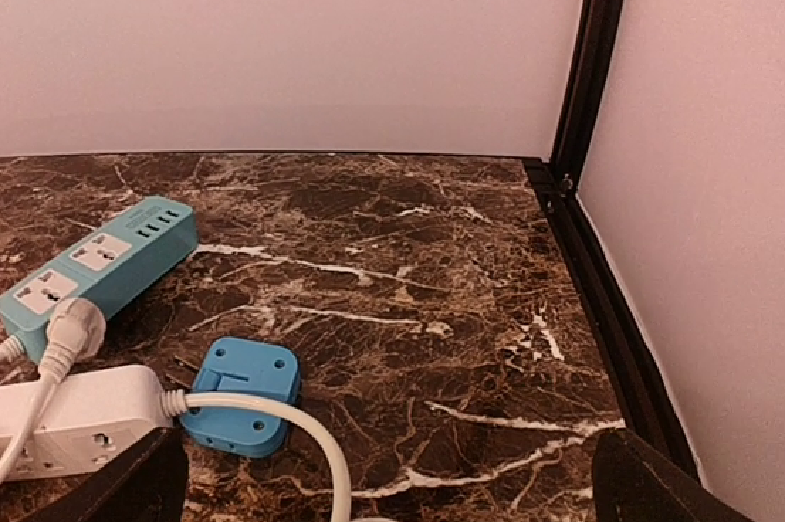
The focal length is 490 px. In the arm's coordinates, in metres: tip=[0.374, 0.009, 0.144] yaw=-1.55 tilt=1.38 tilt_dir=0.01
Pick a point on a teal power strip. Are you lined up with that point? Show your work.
Teal power strip: at (118, 260)
Spot straight below the gripper: below the picture
Gap right in the picture ≈ -0.168 m
Gap up in the picture ≈ 0.163 m
Picture right, in the arm's axes = (cos(yaw), sin(yaw)) = (cos(-1.55), sin(-1.55)) = (0.021, -1.000)
Picture up, in the arm's axes = (-sin(yaw), cos(yaw)) = (1.000, 0.021)
Move = gap right × picture right + gap up × picture up = -0.168 × (0.021, -1.000) + 0.163 × (1.000, 0.021) = (0.159, 0.171) m
Goal = tip + move = (0.374, 0.009) + (0.159, 0.171) = (0.533, 0.180) m
Length of the move = √(0.159² + 0.171²) = 0.233 m
Lined up (within 0.02 m)? 0.233 ≥ 0.02, so no
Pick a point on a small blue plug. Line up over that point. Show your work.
Small blue plug: at (244, 366)
Spot straight below the gripper: below the picture
Gap right in the picture ≈ -0.074 m
Gap up in the picture ≈ 0.110 m
Picture right, in the arm's axes = (cos(yaw), sin(yaw)) = (cos(-1.55), sin(-1.55)) = (0.021, -1.000)
Picture up, in the arm's axes = (-sin(yaw), cos(yaw)) = (1.000, 0.021)
Move = gap right × picture right + gap up × picture up = -0.074 × (0.021, -1.000) + 0.110 × (1.000, 0.021) = (0.108, 0.076) m
Goal = tip + move = (0.374, 0.009) + (0.108, 0.076) = (0.482, 0.085) m
Length of the move = √(0.108² + 0.076²) = 0.132 m
Lined up before the move (within 0.02 m)? 0.132 ≥ 0.02, so no
